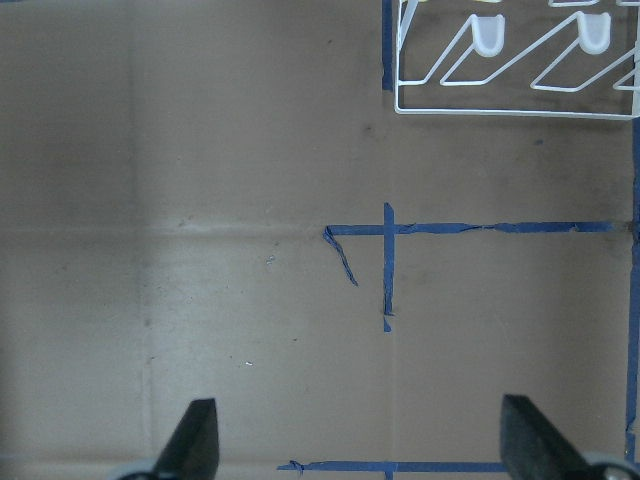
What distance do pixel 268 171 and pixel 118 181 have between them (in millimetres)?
151

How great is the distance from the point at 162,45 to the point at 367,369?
14.89 inches

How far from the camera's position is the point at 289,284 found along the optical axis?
1.521 feet

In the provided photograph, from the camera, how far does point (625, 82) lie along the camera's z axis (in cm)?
43.8

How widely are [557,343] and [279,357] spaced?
275mm

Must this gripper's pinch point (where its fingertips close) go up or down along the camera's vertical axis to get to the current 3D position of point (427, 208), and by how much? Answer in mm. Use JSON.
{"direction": "up", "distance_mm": 88}

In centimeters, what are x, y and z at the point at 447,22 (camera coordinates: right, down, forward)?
(11.9, -20.6, 44.0)

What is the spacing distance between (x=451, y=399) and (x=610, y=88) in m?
0.336

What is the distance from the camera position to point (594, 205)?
44.7 cm

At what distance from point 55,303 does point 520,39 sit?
52.7cm

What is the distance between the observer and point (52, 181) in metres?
0.467

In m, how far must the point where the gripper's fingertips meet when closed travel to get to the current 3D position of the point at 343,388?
0.320

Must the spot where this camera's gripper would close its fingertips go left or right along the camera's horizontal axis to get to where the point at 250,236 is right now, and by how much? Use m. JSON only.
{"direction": "left", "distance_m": 0.083}

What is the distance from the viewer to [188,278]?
46.7cm

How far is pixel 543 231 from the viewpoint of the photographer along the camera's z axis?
1.478 ft

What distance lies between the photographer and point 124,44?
456mm

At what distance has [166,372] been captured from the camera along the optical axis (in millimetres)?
474

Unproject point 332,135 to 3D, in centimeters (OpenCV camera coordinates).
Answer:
(1.0, -10.2, 45.3)

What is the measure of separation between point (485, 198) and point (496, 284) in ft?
0.278

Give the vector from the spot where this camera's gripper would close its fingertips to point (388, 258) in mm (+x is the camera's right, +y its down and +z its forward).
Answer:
(54, -39, 298)

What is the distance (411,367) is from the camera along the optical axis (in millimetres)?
463

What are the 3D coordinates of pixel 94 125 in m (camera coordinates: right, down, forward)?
(-0.226, -0.114, 0.462)
